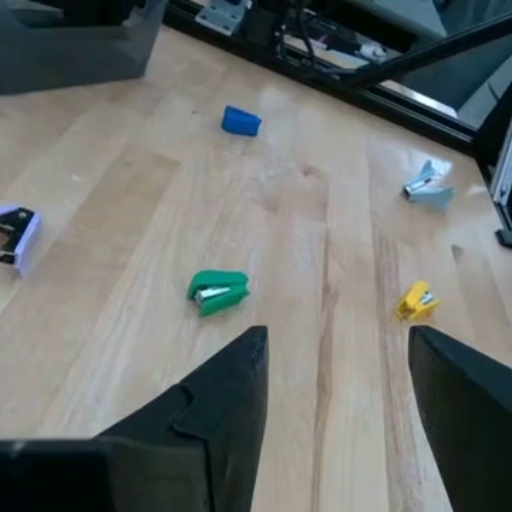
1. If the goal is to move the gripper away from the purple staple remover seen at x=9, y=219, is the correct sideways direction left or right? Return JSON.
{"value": "right"}
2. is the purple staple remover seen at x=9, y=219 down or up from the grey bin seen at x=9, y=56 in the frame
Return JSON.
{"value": "down"}
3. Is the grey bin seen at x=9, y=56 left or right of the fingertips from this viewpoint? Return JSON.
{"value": "left"}
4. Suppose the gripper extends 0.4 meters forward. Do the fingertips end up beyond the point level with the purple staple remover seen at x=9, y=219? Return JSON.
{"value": true}
